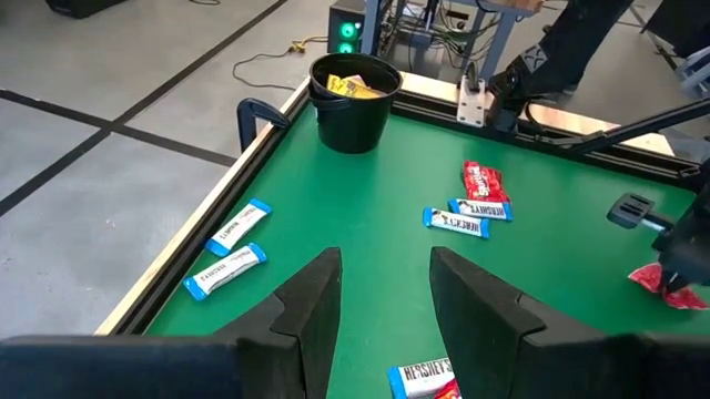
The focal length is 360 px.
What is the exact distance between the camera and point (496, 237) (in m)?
0.51

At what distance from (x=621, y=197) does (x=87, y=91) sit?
2.61 m

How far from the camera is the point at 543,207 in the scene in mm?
564

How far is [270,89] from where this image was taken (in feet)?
7.55

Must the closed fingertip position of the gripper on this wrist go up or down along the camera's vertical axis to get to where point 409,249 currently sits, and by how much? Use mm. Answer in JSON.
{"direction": "down", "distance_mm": 45}

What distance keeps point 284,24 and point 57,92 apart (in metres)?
1.69

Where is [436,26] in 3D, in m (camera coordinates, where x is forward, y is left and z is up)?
(2.708, -0.600, 1.338)

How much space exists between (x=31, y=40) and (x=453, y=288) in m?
3.39

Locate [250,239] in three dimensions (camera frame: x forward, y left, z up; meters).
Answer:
(0.466, 0.139, -0.049)

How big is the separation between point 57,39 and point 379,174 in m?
3.01

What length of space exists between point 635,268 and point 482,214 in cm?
22.1

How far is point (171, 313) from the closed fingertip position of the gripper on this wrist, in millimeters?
367

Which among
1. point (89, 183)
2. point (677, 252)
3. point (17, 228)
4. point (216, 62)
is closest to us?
point (677, 252)

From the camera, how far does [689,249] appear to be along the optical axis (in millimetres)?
355

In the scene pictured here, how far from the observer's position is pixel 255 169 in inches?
21.42

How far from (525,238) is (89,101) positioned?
240.6 centimetres

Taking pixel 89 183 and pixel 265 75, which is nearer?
pixel 89 183

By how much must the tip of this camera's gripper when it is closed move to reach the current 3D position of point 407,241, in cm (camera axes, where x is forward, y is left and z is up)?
(38.4, -5.9, -3.4)

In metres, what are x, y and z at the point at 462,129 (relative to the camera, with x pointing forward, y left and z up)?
(0.681, -0.198, 0.139)

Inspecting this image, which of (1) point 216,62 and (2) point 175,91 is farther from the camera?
(1) point 216,62

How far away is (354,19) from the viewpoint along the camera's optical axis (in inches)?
80.59

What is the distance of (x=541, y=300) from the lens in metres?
0.45

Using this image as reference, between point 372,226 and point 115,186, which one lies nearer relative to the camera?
point 372,226

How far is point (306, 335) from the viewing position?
61 millimetres

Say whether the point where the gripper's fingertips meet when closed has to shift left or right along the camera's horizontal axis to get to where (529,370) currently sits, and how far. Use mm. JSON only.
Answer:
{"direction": "right", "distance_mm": 18}

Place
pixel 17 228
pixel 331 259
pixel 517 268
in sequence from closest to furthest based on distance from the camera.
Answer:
pixel 331 259 → pixel 517 268 → pixel 17 228

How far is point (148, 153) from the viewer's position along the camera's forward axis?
178.1 centimetres
